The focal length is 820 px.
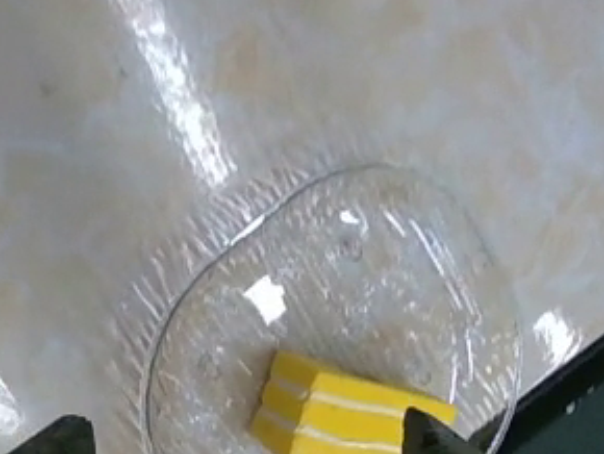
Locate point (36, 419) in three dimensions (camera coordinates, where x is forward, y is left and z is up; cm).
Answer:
(24.2, 8.2, -5.9)

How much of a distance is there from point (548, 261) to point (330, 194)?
0.368 feet

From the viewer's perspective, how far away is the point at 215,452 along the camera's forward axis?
0.276 meters

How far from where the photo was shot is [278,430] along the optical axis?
26.6 cm

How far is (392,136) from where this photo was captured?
0.967ft

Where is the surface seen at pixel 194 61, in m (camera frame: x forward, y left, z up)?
(0.254, 0.033, 0.050)

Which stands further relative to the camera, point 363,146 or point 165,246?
point 363,146

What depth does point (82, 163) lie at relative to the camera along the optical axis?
240 mm

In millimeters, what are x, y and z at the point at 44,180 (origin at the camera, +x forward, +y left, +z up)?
(235, 75, 13)

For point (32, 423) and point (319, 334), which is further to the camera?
point (319, 334)

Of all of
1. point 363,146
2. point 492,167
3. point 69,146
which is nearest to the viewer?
point 69,146

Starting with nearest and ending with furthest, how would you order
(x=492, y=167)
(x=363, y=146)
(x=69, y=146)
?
(x=69, y=146)
(x=363, y=146)
(x=492, y=167)

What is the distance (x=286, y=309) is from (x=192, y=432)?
5.3 cm

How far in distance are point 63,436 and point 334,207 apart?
17.4cm

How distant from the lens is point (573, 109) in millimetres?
338

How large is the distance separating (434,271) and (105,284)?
12.9 centimetres

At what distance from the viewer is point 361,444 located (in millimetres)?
269

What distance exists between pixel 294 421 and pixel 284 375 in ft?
0.059

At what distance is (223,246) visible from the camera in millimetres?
267

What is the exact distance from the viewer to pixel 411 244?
306mm

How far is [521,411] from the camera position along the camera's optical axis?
353mm

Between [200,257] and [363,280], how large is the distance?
0.065 metres
